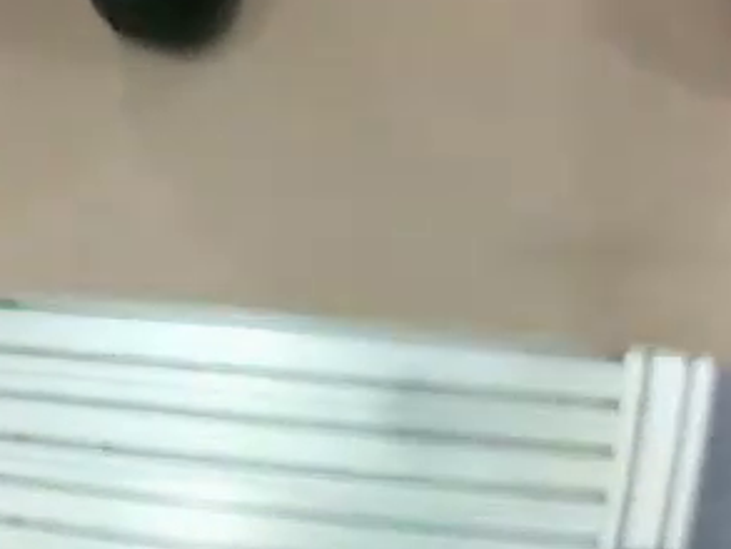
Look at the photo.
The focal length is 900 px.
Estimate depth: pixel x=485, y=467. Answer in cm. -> Approximately 57.2cm.
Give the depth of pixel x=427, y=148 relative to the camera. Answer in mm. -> Close to 431mm.
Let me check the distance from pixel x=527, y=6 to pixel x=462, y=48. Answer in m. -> I get 0.039m.
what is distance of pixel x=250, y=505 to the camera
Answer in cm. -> Roughly 57.4cm from the viewpoint.
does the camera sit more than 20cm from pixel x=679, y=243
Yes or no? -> yes
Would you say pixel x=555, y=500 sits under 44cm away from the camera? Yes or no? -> no
